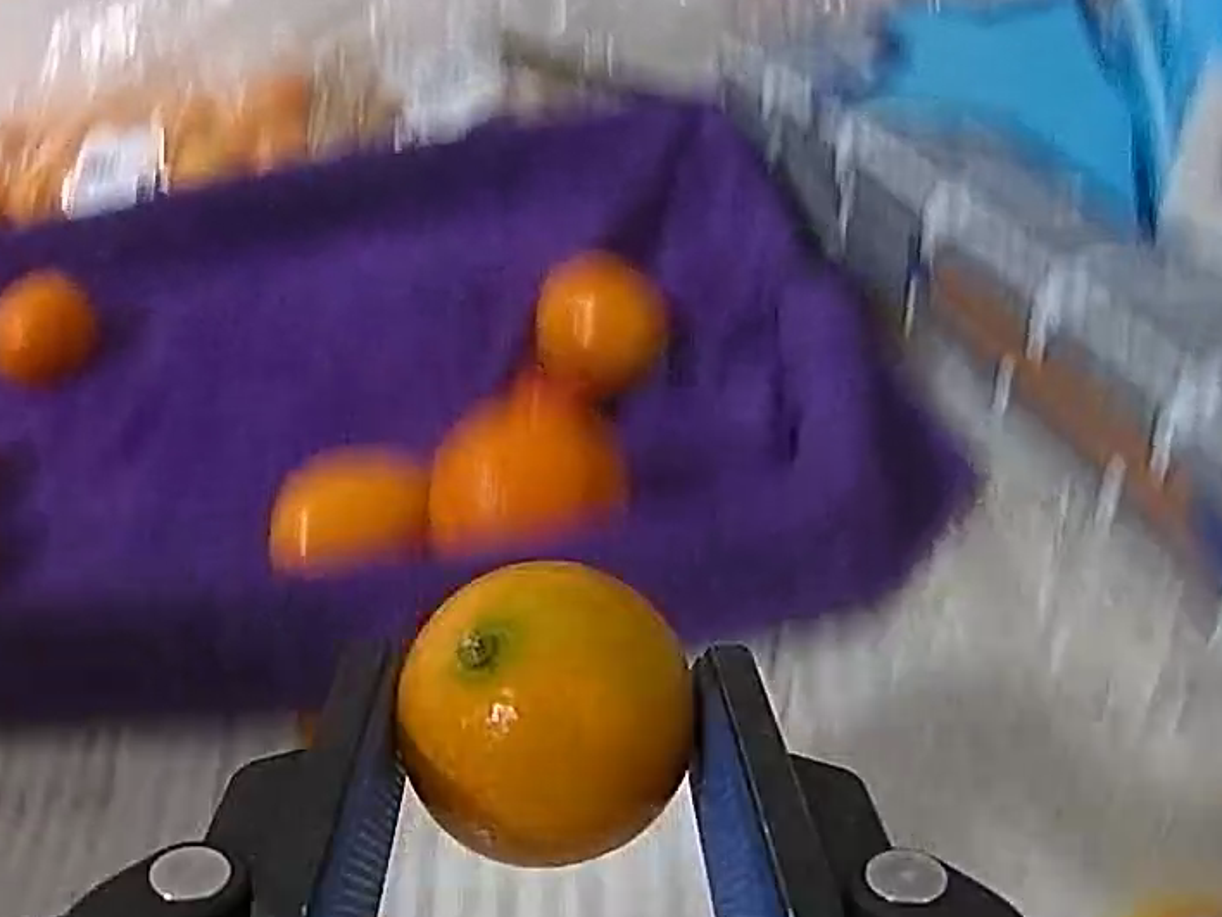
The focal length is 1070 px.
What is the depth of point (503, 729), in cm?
9.8
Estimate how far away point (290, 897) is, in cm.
7.3
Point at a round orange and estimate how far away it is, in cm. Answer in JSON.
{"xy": [42, 325], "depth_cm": 33.4}
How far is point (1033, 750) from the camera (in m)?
0.186
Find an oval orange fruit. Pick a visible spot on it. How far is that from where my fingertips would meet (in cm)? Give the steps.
Where the fingertips would meet: pixel (556, 698), depth ≈ 12.9 cm
Oval orange fruit: pixel (522, 465), depth ≈ 21.9 cm
Ahead = object depth − fingertip depth = 21.9 − 12.9 = 9.0 cm
Right of the fingertips ≈ -0.6 cm
Down from the fingertips ≈ -2.4 cm
Straight-line distance = √(ahead² + right² + down²) = √(9.0² + (-0.6)² + (-2.4)²) = 9.3 cm
